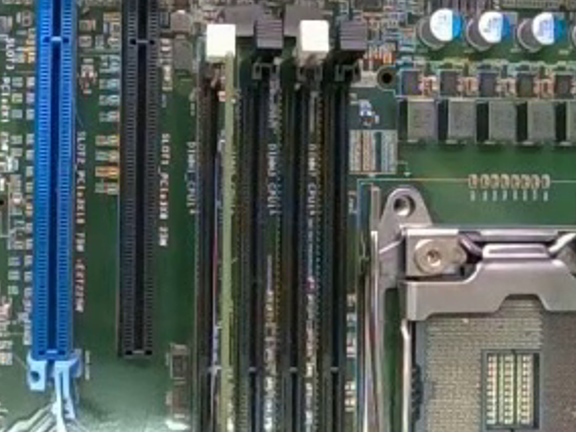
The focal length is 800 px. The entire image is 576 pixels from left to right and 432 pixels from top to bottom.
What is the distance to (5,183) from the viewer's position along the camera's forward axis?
0.628ft

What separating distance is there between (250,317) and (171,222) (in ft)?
0.102

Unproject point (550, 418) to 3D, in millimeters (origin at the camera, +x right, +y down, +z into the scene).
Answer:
(67, 52, 219)

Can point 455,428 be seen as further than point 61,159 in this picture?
Yes

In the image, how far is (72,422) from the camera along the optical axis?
196 millimetres

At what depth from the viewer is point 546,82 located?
0.218 meters

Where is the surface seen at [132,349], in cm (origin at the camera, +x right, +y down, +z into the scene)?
(-3.8, 3.3, 19.5)

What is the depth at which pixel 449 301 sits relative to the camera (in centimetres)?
20.7

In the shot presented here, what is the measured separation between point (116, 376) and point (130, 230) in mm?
37

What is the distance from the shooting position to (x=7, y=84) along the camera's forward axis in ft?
0.625

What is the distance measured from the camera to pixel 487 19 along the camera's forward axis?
207mm

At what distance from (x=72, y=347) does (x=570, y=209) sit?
0.134m

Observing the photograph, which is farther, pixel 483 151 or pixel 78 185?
pixel 483 151

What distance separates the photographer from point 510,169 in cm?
21.7

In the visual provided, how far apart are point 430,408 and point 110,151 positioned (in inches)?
4.11

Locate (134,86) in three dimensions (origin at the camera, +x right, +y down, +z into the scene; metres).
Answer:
(-0.038, -0.032, 0.193)

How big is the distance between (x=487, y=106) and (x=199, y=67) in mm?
75

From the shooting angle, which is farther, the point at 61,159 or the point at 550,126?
the point at 550,126

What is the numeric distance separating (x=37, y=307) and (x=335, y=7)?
0.106m

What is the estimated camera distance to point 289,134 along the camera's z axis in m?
0.203

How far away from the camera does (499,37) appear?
208mm
